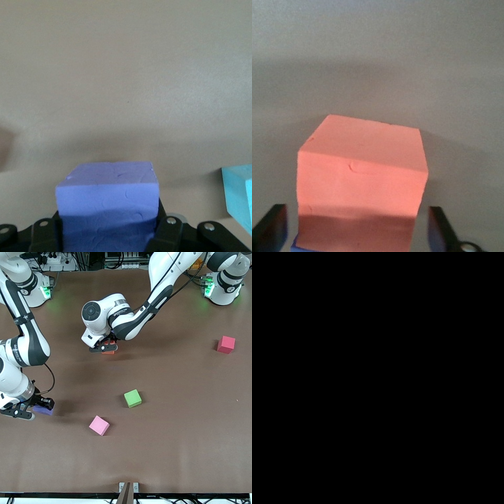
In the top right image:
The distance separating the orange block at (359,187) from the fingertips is 5.4 centimeters.
